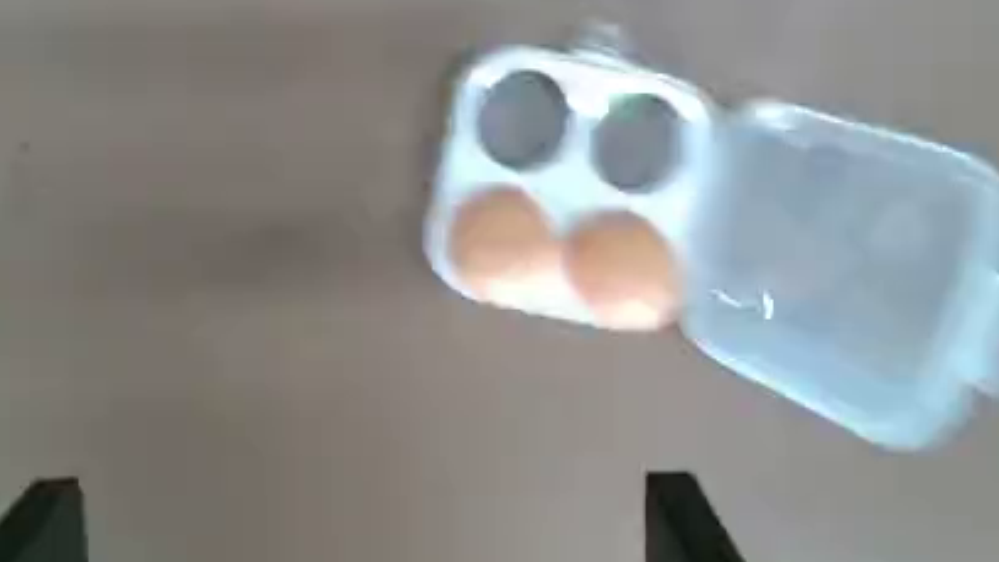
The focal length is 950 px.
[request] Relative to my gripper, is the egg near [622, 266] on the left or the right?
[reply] right
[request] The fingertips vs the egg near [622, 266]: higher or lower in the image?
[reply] lower
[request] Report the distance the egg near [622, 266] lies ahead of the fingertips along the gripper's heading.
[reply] 20.5 cm
